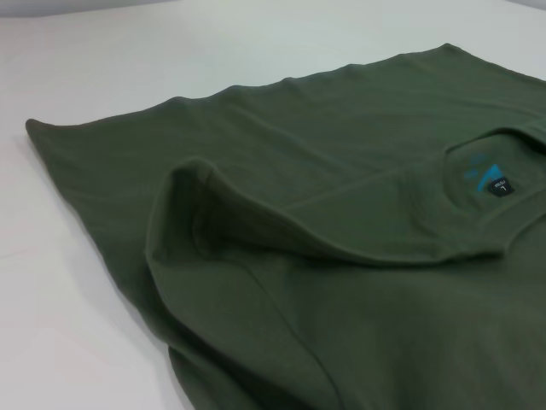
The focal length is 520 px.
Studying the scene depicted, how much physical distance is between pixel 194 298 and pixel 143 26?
1.893ft

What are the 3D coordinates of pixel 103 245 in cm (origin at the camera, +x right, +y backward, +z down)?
(-10.1, -32.2, 2.3)

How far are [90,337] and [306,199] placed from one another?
0.173 metres

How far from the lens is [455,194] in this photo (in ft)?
1.249

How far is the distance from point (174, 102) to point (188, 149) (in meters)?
0.102

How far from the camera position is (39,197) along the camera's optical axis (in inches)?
14.64

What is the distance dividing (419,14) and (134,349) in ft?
2.450

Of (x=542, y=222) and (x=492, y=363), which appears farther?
(x=542, y=222)

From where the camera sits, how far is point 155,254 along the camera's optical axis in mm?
300

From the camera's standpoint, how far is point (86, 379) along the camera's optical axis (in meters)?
0.244

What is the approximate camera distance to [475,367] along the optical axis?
249 millimetres

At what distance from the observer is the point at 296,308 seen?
0.914 feet

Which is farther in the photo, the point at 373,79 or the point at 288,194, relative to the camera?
the point at 373,79

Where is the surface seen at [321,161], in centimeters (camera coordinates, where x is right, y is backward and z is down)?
(4.3, -41.8, -3.7)

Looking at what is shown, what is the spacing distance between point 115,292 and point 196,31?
0.533m

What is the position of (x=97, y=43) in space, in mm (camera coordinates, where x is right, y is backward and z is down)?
(-219, -675, -212)

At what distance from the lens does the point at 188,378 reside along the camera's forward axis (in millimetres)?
245

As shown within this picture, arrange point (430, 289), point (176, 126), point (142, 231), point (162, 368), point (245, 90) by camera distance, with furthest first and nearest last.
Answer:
point (245, 90), point (176, 126), point (142, 231), point (430, 289), point (162, 368)

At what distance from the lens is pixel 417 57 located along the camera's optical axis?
2.117ft

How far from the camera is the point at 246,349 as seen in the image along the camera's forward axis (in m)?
0.253

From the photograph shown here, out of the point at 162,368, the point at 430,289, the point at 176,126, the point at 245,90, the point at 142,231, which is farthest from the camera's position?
the point at 245,90

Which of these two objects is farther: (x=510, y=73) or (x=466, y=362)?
(x=510, y=73)

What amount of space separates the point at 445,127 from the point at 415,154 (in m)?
0.067
